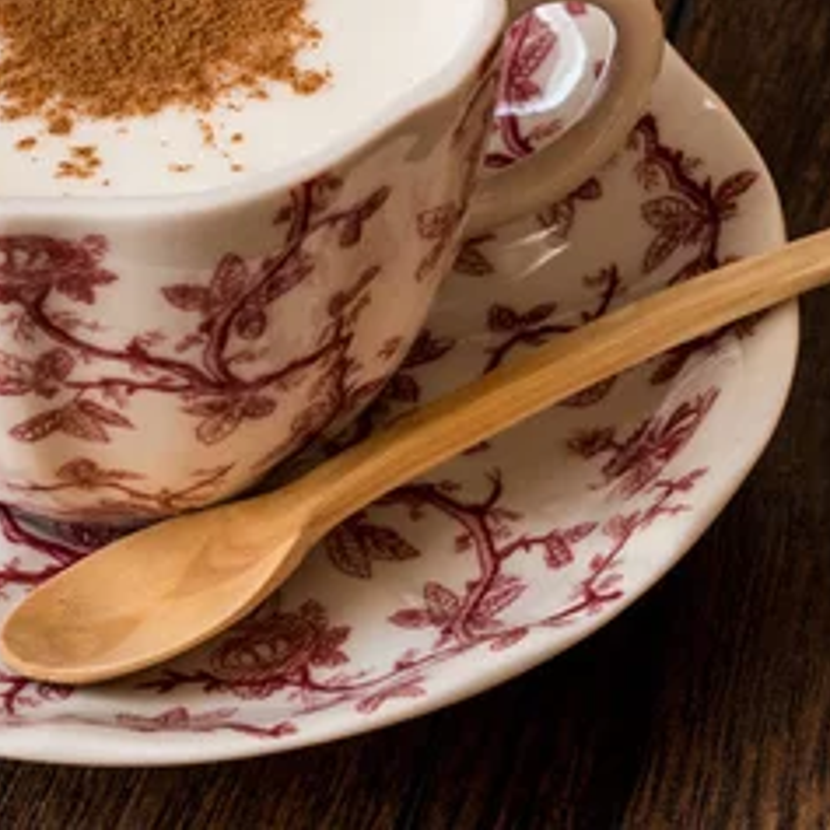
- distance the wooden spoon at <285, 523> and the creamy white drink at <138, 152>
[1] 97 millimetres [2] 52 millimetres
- [2]
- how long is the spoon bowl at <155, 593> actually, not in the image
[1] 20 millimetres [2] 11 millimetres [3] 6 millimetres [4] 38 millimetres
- [4]
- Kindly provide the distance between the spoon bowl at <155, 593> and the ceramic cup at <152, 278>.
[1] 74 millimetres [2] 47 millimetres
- [2]
